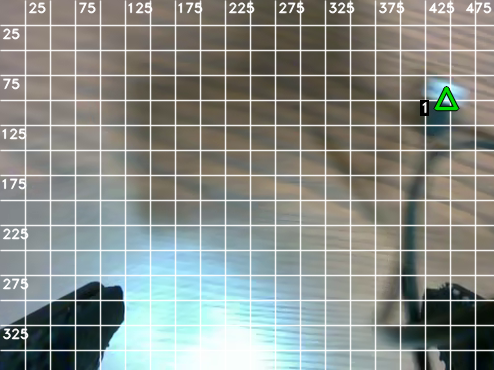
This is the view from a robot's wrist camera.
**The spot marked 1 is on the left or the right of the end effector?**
right

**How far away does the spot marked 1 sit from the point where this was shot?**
0.194 metres

